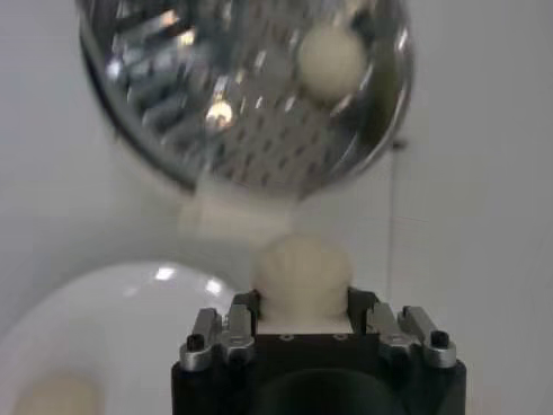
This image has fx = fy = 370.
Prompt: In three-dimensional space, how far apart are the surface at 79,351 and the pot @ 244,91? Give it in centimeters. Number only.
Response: 32.9

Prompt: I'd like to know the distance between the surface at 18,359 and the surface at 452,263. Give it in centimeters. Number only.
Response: 59.5

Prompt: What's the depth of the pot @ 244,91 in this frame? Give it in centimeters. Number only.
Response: 36.6

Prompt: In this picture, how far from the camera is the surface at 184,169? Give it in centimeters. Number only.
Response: 32.9

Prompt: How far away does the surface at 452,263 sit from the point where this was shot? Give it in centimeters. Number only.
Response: 59.8

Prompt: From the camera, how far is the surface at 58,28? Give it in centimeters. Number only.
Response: 44.6

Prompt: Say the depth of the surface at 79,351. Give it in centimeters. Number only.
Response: 40.6

